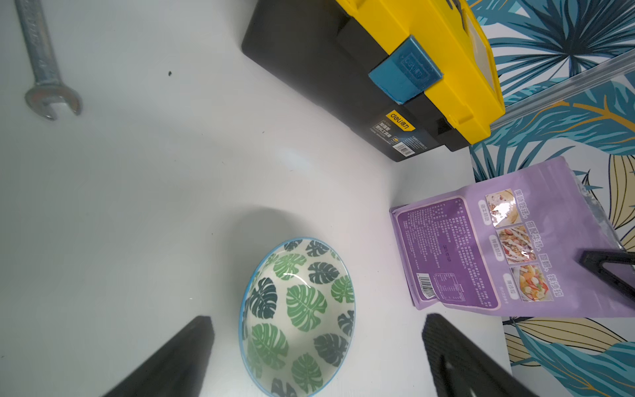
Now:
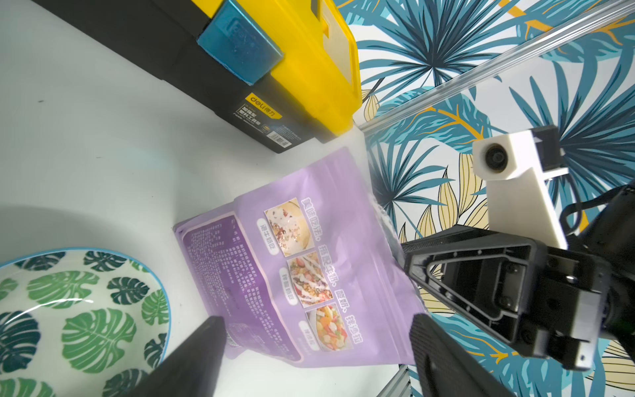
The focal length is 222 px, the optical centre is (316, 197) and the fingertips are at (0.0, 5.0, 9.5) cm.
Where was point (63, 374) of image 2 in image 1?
[288, 327]
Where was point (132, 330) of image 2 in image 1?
[323, 304]
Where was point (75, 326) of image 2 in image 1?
[292, 294]
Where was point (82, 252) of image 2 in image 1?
[308, 241]
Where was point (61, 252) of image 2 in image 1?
[301, 240]
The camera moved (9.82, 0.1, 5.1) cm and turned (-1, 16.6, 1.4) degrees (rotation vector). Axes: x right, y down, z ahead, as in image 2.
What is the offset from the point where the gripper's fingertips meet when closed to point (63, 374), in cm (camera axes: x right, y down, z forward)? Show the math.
Same point in image 1: (288, 327)
Lens distortion: small
With the camera's turn undone = (288, 327) rotated by (1, -16.6, -1.4) degrees = (222, 334)
Disparity in x = 222 - 63 = 159 px
Pixels from centre = 222 - 316 = -94 px
Depth = (focal length · move right - pixels from centre · move ahead) / disparity = (222 · 9.82 - (-94) · 5.1) / 159 = (2180.04 - (-479.4)) / 159 = 2659.44 / 159 = 16.7 cm
Right of the camera ≈ -19.2 cm
Down from the camera ≈ 12.5 cm
Offset = (right, down, depth) - fingertips = (-19.2, 12.5, 16.7) - (0.0, 5.0, 9.5) = (-19.2, 7.5, 7.2) cm
Between the fingers? no
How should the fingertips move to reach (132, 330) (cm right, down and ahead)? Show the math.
Same point in image 1: (323, 304)
Lens distortion: small
With the camera's turn undone = (323, 304) rotated by (1, -16.6, -1.4) degrees = (260, 303)
Disparity in x = 260 - 132 = 128 px
Pixels from centre = 260 - 316 = -56 px
Depth = (focal length · move right - pixels from centre · move ahead) / disparity = (222 · 9.82 - (-56) · 5.1) / 128 = (2180.04 - (-285.6)) / 128 = 2465.64 / 128 = 19.3 cm
Right of the camera ≈ -16.1 cm
Down from the camera ≈ 10.9 cm
Offset = (right, down, depth) - fingertips = (-16.1, 10.9, 19.3) - (0.0, 5.0, 9.5) = (-16.1, 5.9, 9.8) cm
Between the fingers? no
